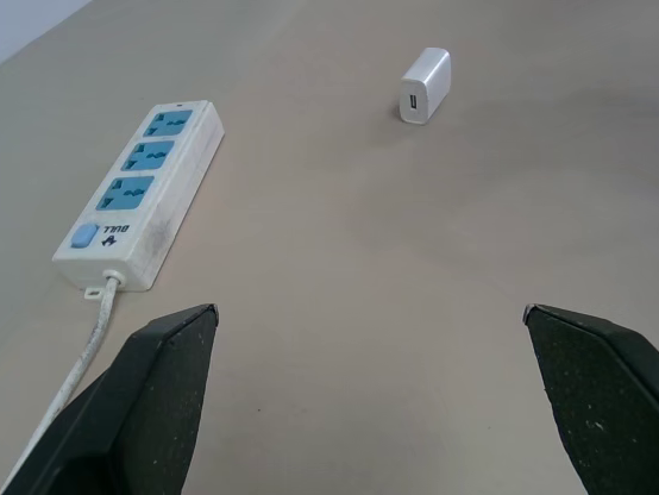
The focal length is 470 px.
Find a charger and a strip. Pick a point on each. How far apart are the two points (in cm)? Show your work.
Charger: at (425, 86), depth ≈ 32.6 cm
Strip: at (143, 193), depth ≈ 30.3 cm
Offset across the image ≈ 20.3 cm
Depth offset = 32.6 - 30.3 = 2.3 cm
Distance = √(offset across the image² + depth offset²) = √(20.3² + 2.3²) = 20.4 cm
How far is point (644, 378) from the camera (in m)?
0.066
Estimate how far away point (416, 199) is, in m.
0.301
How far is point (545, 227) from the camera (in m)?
0.270
